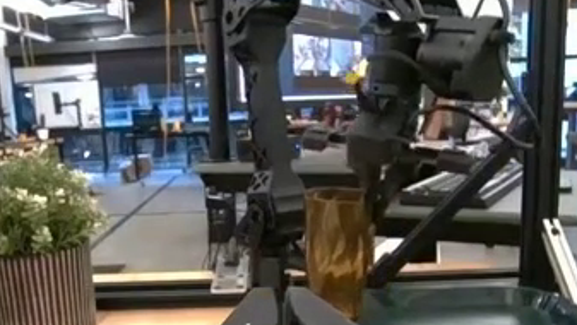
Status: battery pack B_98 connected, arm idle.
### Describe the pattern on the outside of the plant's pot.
The pot has narrow vertical stripes or ridges.

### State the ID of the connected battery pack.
B_98

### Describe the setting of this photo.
It is an indoor workspace or lab with robot arms in front and desks and screens in the background.

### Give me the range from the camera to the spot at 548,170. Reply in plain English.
76.1 cm.

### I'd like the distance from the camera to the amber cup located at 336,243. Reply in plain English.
Roughly 66.3 cm.

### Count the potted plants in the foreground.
There is one potted plant in the foreground.

